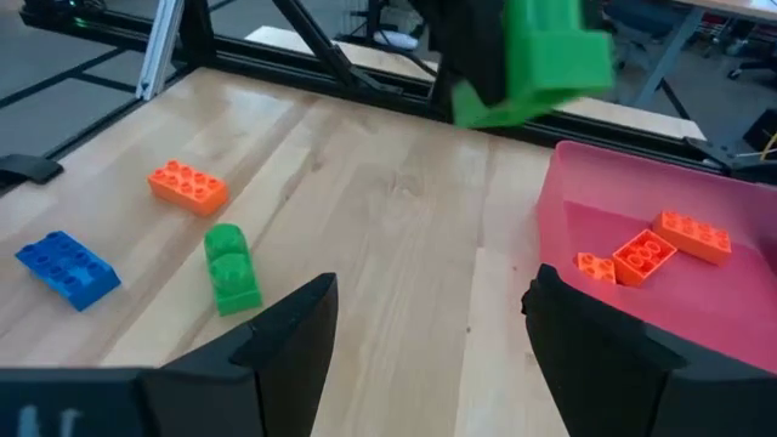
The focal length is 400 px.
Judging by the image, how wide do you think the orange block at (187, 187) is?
Close to 3.5 centimeters.
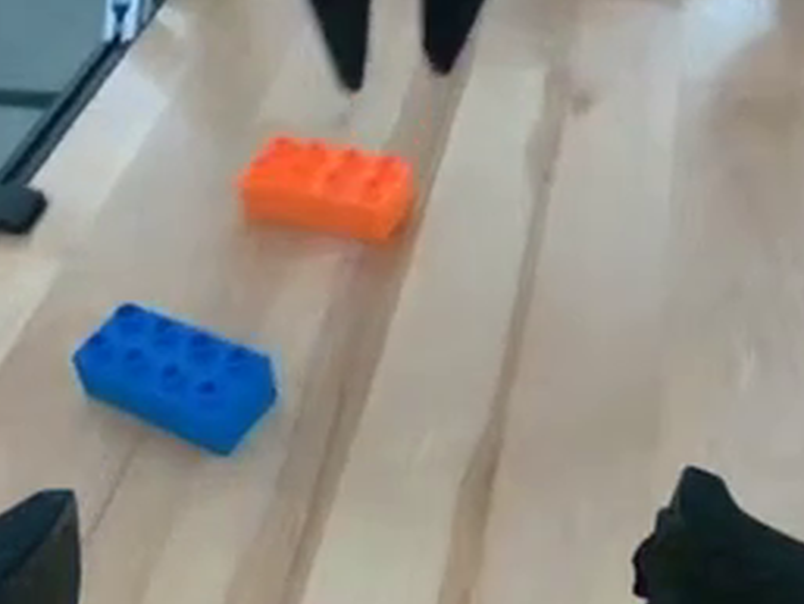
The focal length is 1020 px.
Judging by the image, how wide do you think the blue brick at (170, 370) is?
Close to 3.4 centimeters.
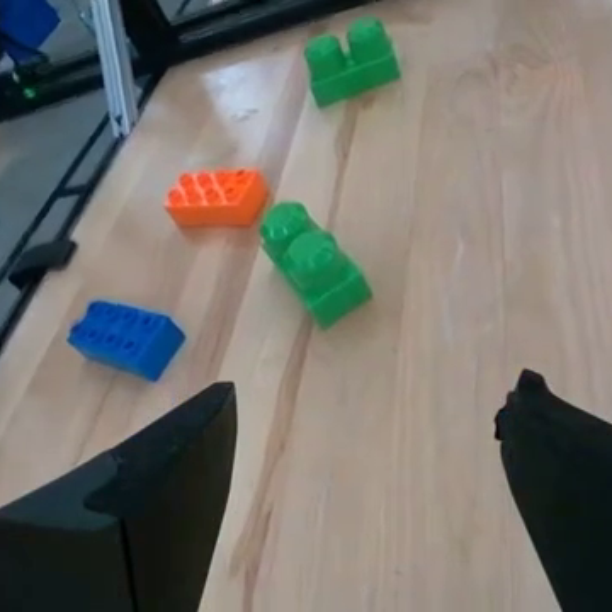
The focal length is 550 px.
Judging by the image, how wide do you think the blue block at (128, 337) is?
Close to 3.2 centimeters.
